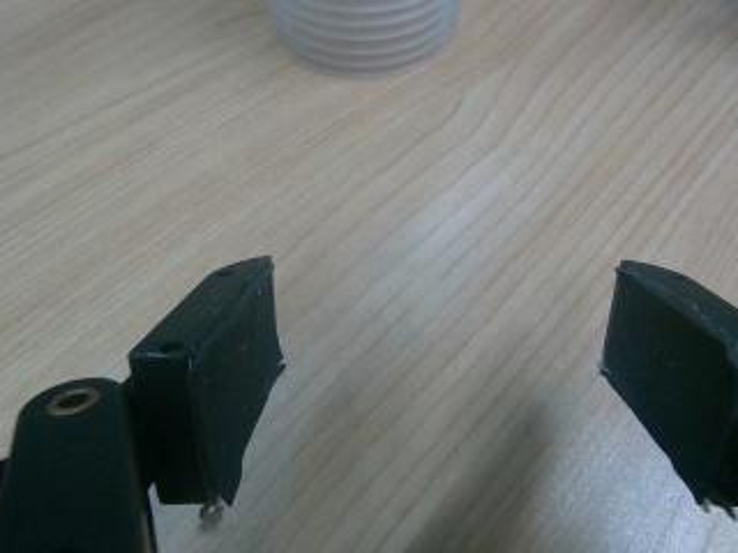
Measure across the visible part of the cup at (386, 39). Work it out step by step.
Actual span ≈ 5.9 cm
Opposite edges: (284, 39), (450, 39)
Apparent span = 450 − 284 = 166 px
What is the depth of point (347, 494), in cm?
10.6
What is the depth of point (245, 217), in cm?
14.4
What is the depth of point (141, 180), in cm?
15.1
